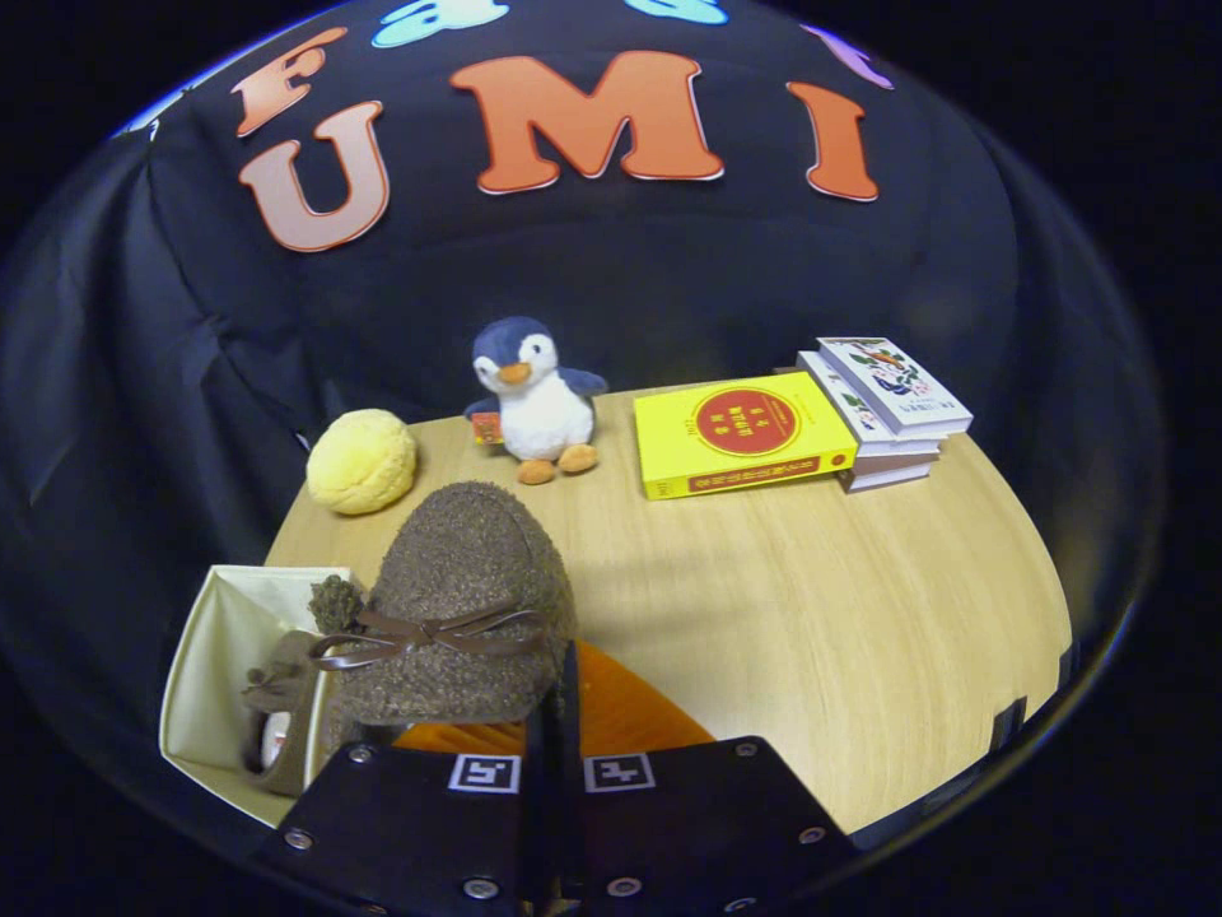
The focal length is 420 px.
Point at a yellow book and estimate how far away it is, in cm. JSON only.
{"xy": [741, 436], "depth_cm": 47.9}
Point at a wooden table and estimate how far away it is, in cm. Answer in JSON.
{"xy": [811, 599], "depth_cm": 35.6}
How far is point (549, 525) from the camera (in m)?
0.497
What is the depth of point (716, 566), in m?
0.413
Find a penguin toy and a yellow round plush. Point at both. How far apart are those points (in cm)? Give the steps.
Penguin toy: pixel (535, 400), depth ≈ 50.6 cm
Yellow round plush: pixel (362, 459), depth ≈ 50.0 cm
Difference in the image plane ≈ 23.9 cm
Depth difference = 50.6 - 50.0 = 0.6 cm
Total distance = √(difference in the image plane² + depth difference²) = √(23.9² + 0.6²) = 23.9 cm
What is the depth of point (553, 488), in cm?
54.0
